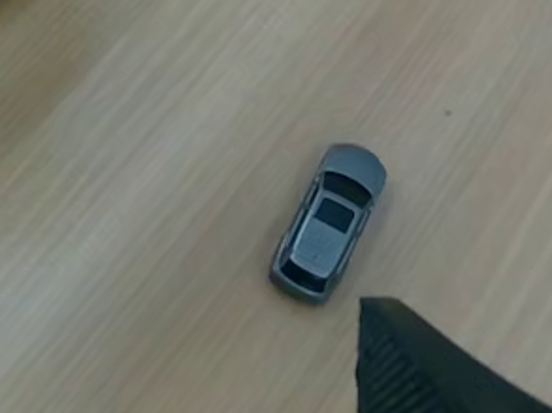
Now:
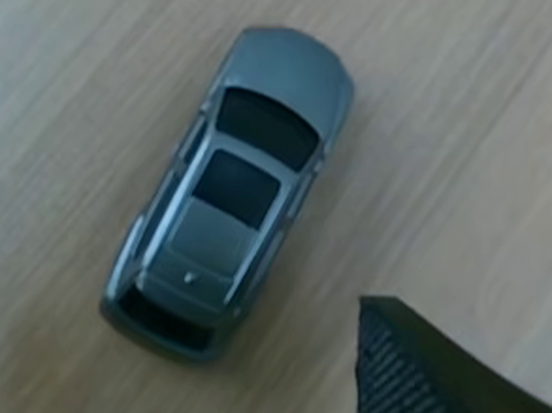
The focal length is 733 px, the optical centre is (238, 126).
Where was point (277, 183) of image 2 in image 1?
[353, 213]
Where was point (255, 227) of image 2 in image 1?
[343, 232]
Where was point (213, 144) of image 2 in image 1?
[322, 195]
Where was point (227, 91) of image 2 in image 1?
[326, 173]
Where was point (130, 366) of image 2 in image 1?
[280, 312]
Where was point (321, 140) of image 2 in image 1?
[372, 196]
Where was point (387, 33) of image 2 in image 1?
[402, 147]
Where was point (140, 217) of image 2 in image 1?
[287, 232]
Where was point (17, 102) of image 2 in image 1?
[217, 183]
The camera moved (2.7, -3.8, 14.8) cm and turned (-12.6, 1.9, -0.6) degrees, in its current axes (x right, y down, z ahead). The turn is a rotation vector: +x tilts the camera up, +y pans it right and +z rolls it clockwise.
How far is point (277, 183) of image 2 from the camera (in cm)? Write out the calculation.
Same point in image 1: (353, 213)
Lens distortion: small
Corrected for the turn = (353, 213) rotated by (12.6, -1.9, 0.6) degrees = (328, 52)
Disparity in y = 52 − 183 = -131 px
Pixels from centre = 52 − 126 = -74 px
Depth = (focal length × move down − pixels from centre × move ahead) ÷ disparity = (733 × (-3.8) − (-74) × 14.8) ÷ (-131) = (-2785.4 − (-1095.2)) ÷ (-131) = -1690.2 ÷ (-131) = 12.9 cm
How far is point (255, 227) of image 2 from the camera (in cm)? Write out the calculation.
Same point in image 1: (343, 232)
Lens distortion: small
Corrected for the turn = (343, 232) rotated by (12.6, -1.9, 0.6) degrees = (317, 71)
Disparity in y = 71 − 227 = -156 px
Pixels from centre = 71 − 126 = -55 px
Depth = (focal length × move down − pixels from centre × move ahead) ÷ disparity = (733 × (-3.8) − (-55) × 14.8) ÷ (-156) = (-2785.4 − (-814)) ÷ (-156) = -1971.4 ÷ (-156) = 12.6 cm
